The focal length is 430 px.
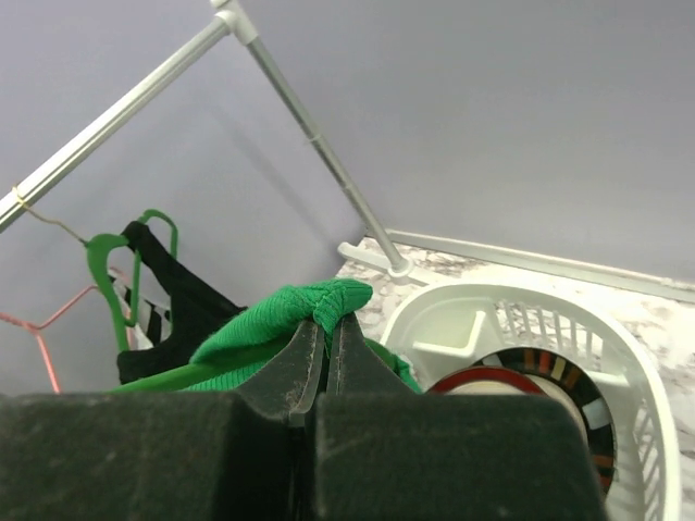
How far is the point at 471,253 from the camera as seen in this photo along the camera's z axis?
0.839 m

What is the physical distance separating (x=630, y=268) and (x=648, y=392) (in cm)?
31.3

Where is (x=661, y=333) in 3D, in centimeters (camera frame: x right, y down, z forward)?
(43.6, 10.1, 58.2)

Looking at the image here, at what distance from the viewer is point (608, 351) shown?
1.588 ft

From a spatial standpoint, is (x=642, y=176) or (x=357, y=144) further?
(x=357, y=144)

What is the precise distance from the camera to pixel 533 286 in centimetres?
53.4

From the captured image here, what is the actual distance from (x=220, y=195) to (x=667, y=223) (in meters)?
0.694

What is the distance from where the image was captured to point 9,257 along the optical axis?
0.571 meters

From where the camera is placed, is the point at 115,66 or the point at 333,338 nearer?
the point at 333,338

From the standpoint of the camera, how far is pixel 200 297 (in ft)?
1.904

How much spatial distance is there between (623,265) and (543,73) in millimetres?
346

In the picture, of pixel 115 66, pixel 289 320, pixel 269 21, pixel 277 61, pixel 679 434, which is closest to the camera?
pixel 289 320

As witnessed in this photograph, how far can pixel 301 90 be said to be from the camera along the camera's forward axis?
79.9 centimetres

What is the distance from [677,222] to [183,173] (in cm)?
73.6

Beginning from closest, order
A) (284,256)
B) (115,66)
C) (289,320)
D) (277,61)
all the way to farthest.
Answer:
(289,320) < (115,66) < (277,61) < (284,256)

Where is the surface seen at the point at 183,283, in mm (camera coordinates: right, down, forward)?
(-217, 30, 564)

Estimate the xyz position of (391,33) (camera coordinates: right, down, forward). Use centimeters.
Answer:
(6.0, -31.3, 58.5)

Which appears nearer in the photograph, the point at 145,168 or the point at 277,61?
the point at 145,168

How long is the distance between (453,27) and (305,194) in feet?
1.545

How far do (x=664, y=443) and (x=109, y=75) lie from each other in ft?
2.652

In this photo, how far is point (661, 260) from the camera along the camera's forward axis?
61.2cm

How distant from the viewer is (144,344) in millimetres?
476

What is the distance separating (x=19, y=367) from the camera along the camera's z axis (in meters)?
0.601
